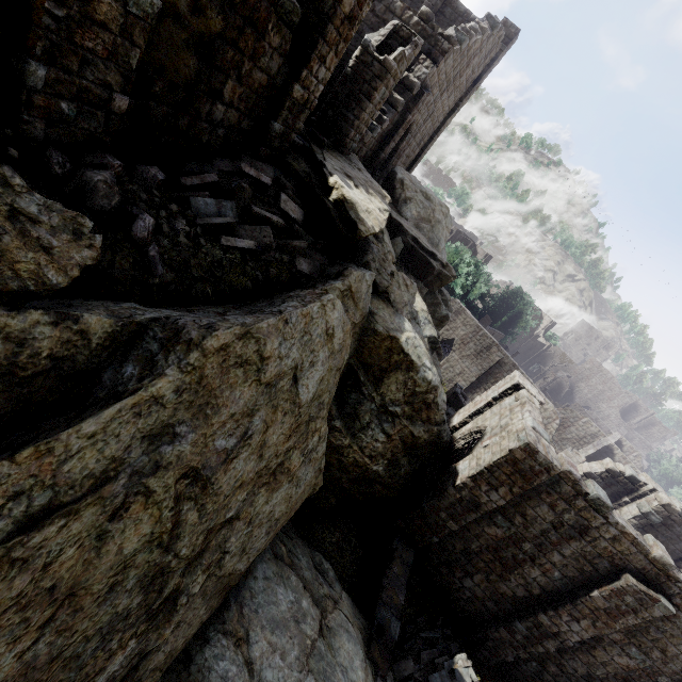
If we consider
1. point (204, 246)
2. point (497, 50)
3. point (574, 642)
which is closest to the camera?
point (204, 246)

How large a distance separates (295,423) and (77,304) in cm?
432

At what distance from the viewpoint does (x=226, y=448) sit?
5.30 meters

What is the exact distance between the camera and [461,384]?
110 ft

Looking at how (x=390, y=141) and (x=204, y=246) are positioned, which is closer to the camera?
(x=204, y=246)

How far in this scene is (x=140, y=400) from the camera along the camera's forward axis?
3.90 meters

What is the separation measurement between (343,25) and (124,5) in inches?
217

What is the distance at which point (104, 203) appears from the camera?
4875 millimetres

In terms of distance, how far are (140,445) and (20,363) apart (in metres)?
1.52

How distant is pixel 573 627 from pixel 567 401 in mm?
81342

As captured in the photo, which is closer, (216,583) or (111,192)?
(111,192)

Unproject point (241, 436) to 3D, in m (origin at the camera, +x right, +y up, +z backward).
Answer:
(-1.60, -1.54, -5.49)

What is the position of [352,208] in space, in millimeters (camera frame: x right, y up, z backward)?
(308, 3647, -9375)

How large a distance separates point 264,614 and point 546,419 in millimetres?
28018

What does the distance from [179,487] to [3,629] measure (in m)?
1.90

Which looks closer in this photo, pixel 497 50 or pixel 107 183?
pixel 107 183

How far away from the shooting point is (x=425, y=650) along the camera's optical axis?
10984 mm

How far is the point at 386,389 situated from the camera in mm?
10672

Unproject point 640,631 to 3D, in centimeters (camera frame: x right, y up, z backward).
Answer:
(946, -915, -1075)

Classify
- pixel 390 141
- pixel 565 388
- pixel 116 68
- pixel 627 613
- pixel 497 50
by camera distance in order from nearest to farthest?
pixel 116 68
pixel 627 613
pixel 390 141
pixel 497 50
pixel 565 388

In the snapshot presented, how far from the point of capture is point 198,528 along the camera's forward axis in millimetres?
5289

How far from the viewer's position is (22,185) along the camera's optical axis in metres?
3.03

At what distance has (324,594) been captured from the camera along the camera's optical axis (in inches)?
368
